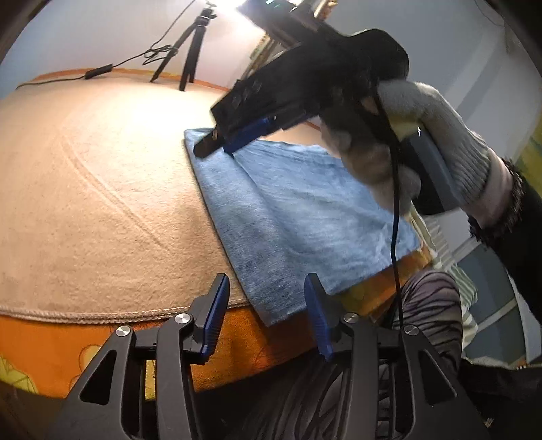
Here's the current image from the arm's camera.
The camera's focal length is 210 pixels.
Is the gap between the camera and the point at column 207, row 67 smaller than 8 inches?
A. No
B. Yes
A
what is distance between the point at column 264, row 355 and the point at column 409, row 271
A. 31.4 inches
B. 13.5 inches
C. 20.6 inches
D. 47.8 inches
B
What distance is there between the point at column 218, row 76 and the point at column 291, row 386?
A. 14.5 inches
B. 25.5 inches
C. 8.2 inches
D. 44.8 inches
B
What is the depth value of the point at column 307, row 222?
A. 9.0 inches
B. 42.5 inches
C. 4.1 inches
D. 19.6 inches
A
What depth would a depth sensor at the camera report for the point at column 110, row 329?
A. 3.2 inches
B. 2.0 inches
A
